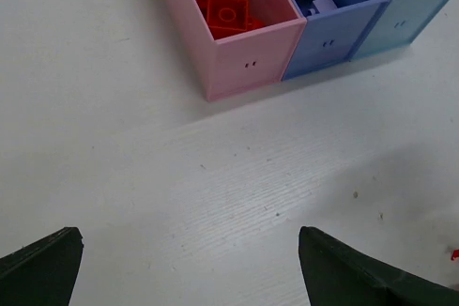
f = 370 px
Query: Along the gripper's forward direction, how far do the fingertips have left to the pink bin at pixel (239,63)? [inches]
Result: 7.3 in
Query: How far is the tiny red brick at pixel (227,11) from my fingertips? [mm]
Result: 213 mm
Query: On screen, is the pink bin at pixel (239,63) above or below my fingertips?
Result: Above
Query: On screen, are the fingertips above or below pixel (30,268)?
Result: Above
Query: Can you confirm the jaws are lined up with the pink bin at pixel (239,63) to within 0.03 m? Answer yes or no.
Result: No
